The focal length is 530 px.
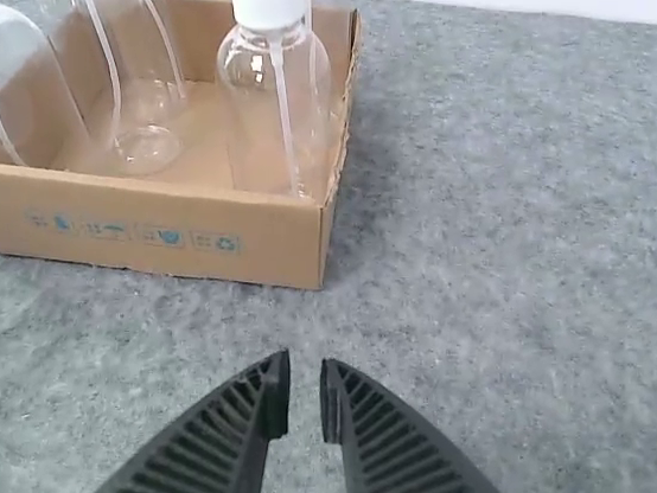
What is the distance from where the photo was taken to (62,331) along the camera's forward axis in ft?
0.81

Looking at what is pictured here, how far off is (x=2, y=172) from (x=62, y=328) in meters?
0.07

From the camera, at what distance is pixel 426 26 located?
42.8cm

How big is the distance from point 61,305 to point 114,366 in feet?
0.15

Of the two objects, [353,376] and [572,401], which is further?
[572,401]

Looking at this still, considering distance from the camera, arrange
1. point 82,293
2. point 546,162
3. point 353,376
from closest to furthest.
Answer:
1. point 353,376
2. point 82,293
3. point 546,162

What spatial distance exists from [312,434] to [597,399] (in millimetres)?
122

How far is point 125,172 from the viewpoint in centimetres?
31.7

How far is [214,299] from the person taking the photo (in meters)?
0.26

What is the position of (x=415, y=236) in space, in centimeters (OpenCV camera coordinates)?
(4.7, -0.5, 28.7)

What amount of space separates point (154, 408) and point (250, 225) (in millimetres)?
84

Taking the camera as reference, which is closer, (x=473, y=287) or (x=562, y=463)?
(x=562, y=463)

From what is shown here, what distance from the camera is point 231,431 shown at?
10.1cm

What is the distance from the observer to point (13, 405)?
0.730 feet

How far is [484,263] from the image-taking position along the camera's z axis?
0.899 ft

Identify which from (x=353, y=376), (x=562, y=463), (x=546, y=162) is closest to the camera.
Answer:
(x=353, y=376)

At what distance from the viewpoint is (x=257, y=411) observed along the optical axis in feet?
0.35

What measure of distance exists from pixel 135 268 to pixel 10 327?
59 mm

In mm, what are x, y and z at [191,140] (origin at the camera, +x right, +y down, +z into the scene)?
(-86, -66, 340)

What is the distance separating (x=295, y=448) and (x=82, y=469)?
0.265ft

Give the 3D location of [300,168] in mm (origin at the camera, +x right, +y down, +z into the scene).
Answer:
(-14, -40, 276)

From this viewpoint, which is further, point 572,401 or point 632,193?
point 632,193

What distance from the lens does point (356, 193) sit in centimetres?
30.8
